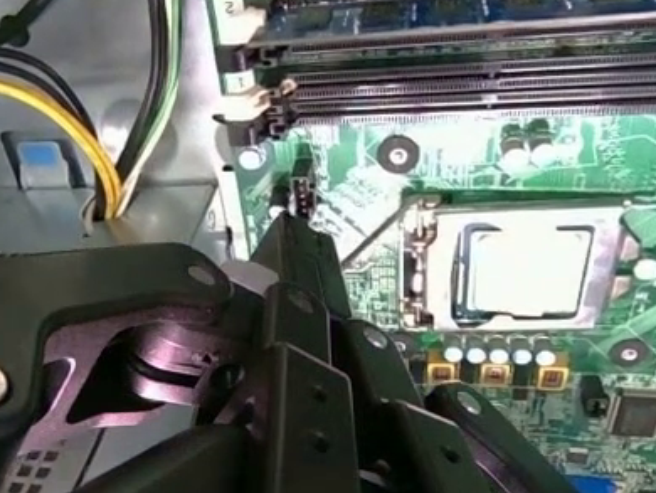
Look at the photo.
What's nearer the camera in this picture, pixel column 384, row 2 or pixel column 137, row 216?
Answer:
pixel column 384, row 2
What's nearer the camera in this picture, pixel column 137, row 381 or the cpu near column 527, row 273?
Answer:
pixel column 137, row 381
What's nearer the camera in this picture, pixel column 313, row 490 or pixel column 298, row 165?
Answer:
pixel column 313, row 490
